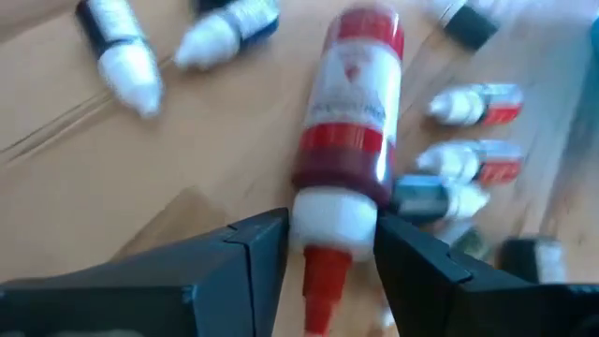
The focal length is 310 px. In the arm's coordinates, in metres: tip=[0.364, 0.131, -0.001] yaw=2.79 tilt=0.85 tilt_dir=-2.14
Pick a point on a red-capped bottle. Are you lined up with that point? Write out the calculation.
Red-capped bottle: at (343, 164)
Going straight down, the gripper lands at: (335, 220)
Gap right in the picture ≈ -0.005 m, ignoring height (the point only appears right of the landing spot because of the viewpoint)
Gap up in the picture ≈ 0.011 m
Picture right, in the arm's axes = (cos(yaw), sin(yaw)) = (cos(2.79), sin(2.79)) = (-0.939, 0.344)
Picture up, in the arm's axes = (-sin(yaw), cos(yaw)) = (-0.344, -0.939)
Move = gap right × picture right + gap up × picture up = -0.005 × (-0.939, 0.344) + 0.011 × (-0.344, -0.939) = (0.001, -0.012) m
Target = tip + move = (0.364, 0.131) + (0.001, -0.012) = (0.365, 0.119) m
Distance to move = √(0.001² + (-0.012)²) = 0.012 m
Lined up (within 0.02 m)? 0.012 < 0.02, so yes
